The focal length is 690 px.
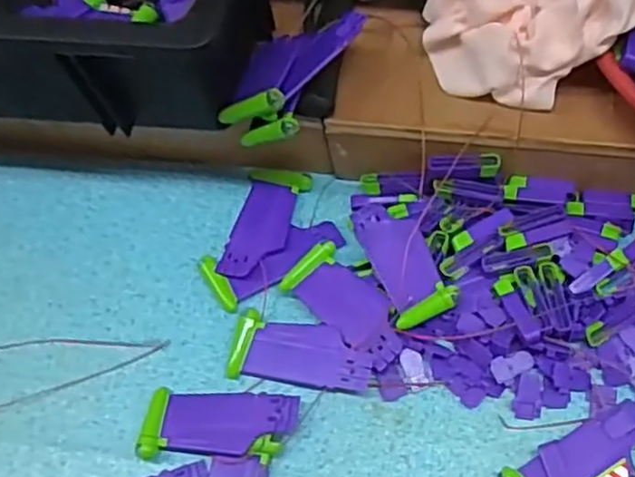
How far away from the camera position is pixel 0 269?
507mm

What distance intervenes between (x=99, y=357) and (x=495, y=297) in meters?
0.249

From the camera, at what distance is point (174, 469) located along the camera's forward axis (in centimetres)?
41.0

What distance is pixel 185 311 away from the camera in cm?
46.6

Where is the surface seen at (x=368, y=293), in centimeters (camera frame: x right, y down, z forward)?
(3.4, 3.5, 43.4)

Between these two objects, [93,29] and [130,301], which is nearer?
[93,29]

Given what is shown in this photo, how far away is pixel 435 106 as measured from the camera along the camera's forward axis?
442 mm

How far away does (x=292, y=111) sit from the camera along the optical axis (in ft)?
1.458

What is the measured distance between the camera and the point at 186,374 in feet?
1.454

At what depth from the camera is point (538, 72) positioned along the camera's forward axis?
16.31 inches

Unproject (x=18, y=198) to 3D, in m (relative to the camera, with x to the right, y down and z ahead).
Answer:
(-0.201, -0.025, 0.538)

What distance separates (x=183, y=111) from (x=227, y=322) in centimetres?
13.7

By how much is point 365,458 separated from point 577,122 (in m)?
0.245

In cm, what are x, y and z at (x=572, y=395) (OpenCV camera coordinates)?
(15.3, 9.4, 38.7)

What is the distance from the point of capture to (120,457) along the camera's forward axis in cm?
42.3

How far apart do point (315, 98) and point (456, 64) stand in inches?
3.68

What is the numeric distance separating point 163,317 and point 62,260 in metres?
0.086

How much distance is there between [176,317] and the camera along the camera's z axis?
1.525ft

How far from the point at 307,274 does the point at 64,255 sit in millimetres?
170
